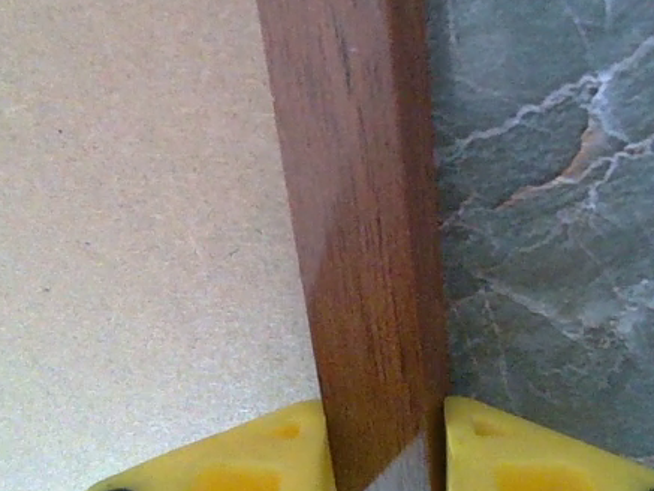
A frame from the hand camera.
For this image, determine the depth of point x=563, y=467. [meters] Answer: 0.069 m or so.
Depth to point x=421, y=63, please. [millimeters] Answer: Point x=421, y=63 sits about 71 mm away.
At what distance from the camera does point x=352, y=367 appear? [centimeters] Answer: The camera is 8.2 cm from point x=352, y=367.
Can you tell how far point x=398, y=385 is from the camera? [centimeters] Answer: 8.0 cm from the camera.
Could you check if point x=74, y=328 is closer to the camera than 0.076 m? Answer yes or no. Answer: No.
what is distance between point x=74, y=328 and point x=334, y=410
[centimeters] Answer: Somewhere around 6.0 cm.
